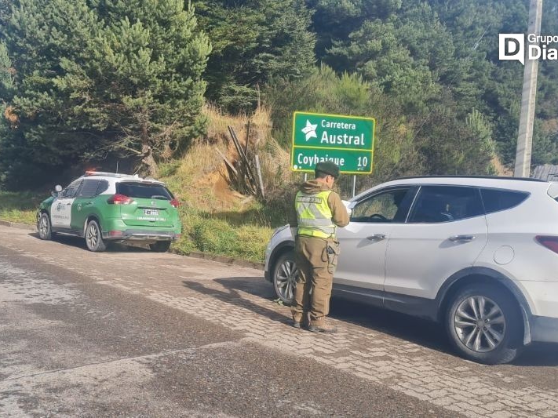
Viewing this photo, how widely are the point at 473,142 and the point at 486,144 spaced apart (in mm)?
8401

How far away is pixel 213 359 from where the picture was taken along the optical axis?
5351mm

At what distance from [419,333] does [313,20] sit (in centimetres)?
3636

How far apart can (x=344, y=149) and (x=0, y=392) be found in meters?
9.34

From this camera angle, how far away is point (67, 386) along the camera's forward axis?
456 cm

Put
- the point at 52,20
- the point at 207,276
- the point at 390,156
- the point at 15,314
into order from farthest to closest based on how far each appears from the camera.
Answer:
1. the point at 52,20
2. the point at 390,156
3. the point at 207,276
4. the point at 15,314

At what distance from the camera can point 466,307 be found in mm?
5866

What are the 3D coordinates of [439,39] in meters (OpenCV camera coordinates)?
(11.85, -12.54, 43.76)

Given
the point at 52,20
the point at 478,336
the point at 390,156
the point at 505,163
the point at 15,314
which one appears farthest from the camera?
the point at 505,163

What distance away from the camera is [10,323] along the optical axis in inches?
254

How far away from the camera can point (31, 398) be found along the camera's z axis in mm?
4278

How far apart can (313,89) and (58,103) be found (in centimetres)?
904

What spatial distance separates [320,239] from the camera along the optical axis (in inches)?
253

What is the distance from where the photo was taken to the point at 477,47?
5432 centimetres

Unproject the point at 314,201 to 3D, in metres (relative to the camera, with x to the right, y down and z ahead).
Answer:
(0.39, -0.08, 6.46)

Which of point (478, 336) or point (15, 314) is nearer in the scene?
point (478, 336)

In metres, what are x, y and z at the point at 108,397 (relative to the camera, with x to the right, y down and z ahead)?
(-1.25, 1.39, 4.36)

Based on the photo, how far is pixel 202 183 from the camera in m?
19.8

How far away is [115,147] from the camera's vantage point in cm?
1990

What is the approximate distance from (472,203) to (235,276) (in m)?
5.53

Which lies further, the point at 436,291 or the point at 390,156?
the point at 390,156

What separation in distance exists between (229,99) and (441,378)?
63.4 ft

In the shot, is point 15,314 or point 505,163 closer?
point 15,314
